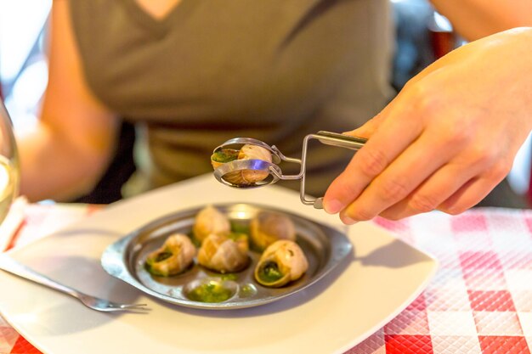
Prompt: What distance separates the escargot tongs from the camera? Use cm. Just the number.
Response: 61.7

Prompt: Tell me which of the spot at pixel (x=308, y=2) and the metal escargot plate at (x=240, y=282) sits nearer to the lens.
Response: metal escargot plate at (x=240, y=282)

Prompt: Please compare the spot at pixel (x=1, y=262) and the spot at pixel (x=436, y=131) and say which is nearer to the camera.
Response: spot at pixel (x=436, y=131)

Prompt: Depth of the spot at pixel (x=163, y=200) from the viewer? Use cm. Just the number.
Response: 79.4

Prompt: If I drew a straight line from the escargot tongs at (x=280, y=158) to the metal escargot plate at (x=240, y=282), how long would it be? Use cm. Just the number.
Response: 9.2

Prompt: Estimate the real-world distance between the spot at pixel (x=163, y=200) and the spot at pixel (x=308, y=2). Use cm. Just the number.
Response: 21.3

Prompt: Q: distance between the spot at pixel (x=436, y=131) and the spot at pixel (x=1, y=262)? Use cm. Just the number.
Response: 30.1

